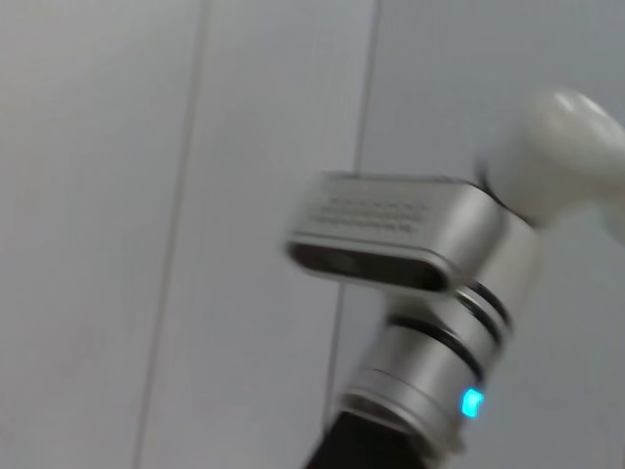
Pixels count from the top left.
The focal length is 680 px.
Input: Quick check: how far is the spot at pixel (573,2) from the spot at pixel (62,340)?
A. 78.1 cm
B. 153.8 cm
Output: A
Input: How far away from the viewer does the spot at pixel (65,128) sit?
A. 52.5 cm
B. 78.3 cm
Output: A
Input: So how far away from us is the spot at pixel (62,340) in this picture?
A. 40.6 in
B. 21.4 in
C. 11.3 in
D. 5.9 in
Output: B
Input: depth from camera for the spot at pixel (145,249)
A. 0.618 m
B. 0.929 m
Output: A
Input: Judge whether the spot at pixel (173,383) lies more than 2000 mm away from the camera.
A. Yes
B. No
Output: B
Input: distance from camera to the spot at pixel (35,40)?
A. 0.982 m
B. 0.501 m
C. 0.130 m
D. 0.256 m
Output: B
